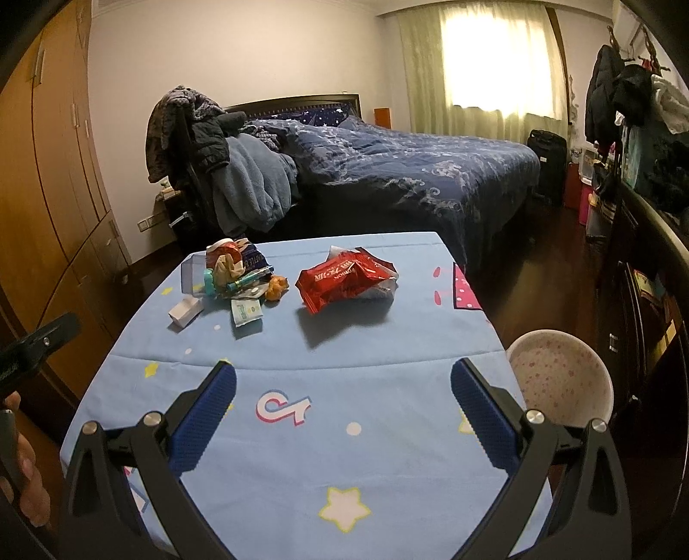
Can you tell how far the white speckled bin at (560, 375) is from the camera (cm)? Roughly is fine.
36 cm
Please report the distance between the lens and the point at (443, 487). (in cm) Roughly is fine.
15 cm
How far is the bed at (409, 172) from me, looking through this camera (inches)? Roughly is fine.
28 in
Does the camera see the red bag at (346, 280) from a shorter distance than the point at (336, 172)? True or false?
true
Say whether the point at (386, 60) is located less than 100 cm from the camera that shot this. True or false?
false
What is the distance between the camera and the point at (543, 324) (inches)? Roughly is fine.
35 in
